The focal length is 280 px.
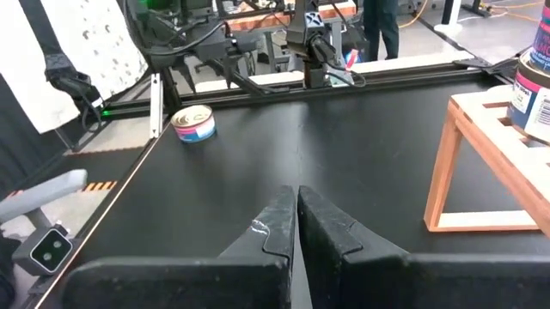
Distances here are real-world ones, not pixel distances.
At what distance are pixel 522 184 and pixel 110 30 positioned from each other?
3.689m

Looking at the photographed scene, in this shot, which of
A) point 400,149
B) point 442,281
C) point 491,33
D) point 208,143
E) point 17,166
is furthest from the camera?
point 491,33

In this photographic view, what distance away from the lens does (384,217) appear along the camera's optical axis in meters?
0.355

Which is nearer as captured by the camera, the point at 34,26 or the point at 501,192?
the point at 501,192

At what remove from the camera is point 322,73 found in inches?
25.08

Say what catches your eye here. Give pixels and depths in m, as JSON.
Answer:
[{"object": "black rail", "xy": [130, 110], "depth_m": 0.736}]

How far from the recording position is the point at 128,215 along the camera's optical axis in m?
0.435

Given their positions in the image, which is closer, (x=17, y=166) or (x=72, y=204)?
(x=72, y=204)

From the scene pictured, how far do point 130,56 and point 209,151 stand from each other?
10.957ft

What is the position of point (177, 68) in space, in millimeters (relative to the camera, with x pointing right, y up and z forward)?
(-172, 150, 498)

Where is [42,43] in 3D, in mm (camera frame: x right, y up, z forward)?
(-527, 247, 629)

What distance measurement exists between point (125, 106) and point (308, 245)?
2.670 feet

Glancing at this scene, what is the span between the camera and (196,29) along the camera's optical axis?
452 mm

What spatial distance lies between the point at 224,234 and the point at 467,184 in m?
0.336

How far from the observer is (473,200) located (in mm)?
353

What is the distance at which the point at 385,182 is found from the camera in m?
0.402

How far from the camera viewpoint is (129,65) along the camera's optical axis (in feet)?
10.662

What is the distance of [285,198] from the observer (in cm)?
9.1
